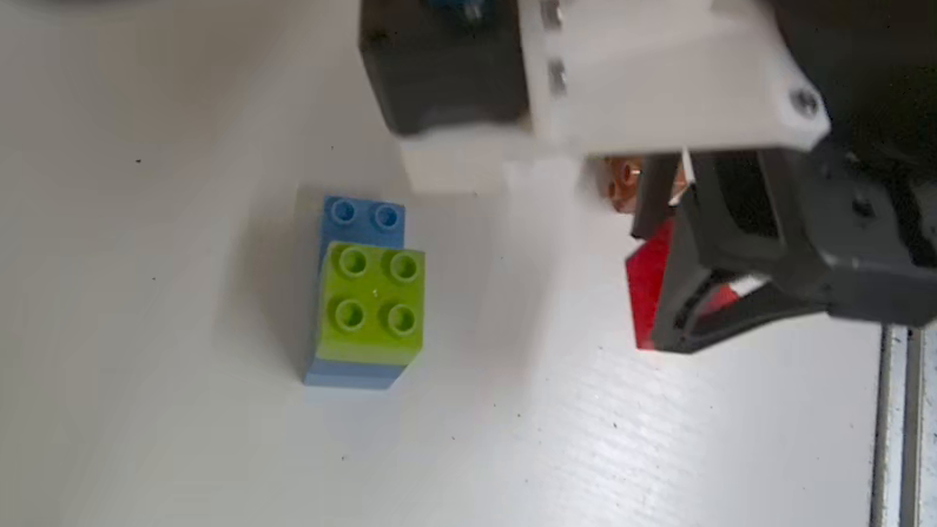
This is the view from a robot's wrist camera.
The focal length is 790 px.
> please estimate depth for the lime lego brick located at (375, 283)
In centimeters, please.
Approx. 27 centimeters
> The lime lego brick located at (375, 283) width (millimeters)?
Approx. 35 millimeters
